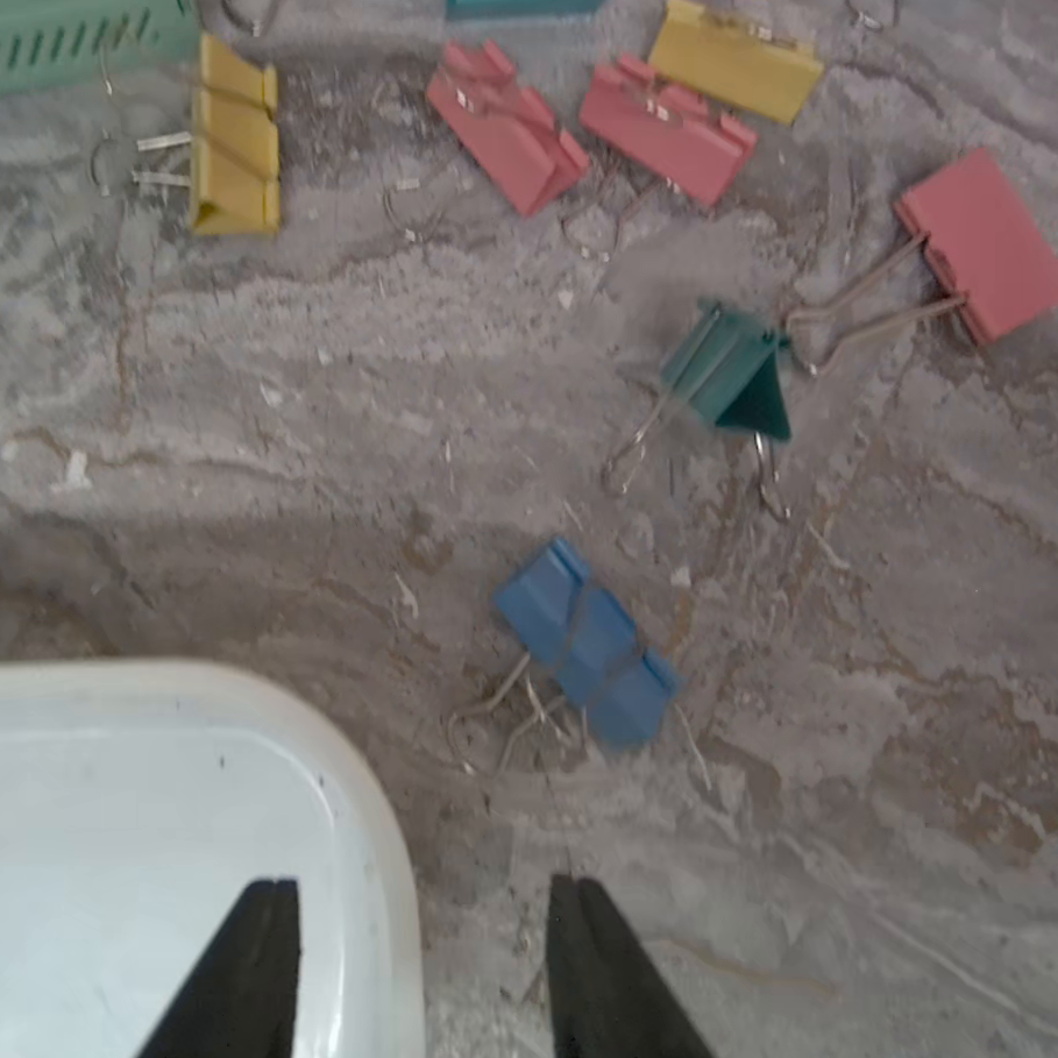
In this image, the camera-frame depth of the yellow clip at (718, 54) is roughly 0.247 meters.
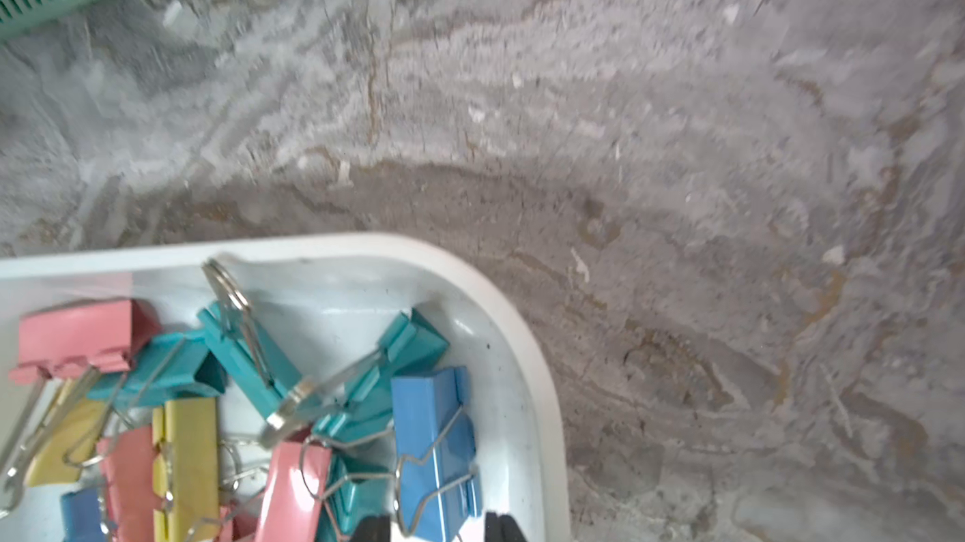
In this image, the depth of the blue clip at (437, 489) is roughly 0.147 meters.
